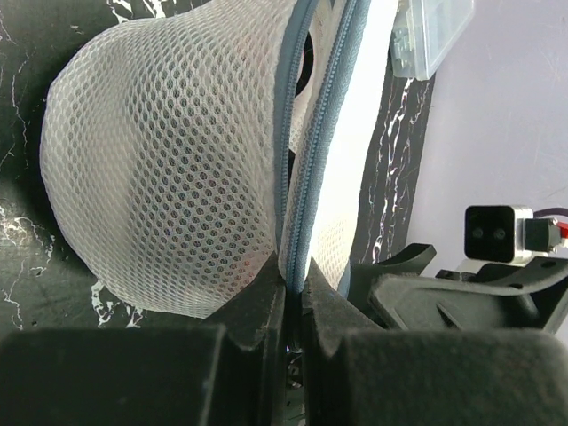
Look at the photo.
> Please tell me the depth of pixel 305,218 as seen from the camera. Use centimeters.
10.5 centimeters.
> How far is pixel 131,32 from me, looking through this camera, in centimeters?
16.7 centimeters.
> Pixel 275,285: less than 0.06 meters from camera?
No.
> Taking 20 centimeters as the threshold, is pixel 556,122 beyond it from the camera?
Yes.
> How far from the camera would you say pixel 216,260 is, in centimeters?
15.7 centimeters.
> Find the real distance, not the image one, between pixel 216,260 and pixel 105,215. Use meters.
0.056 meters.
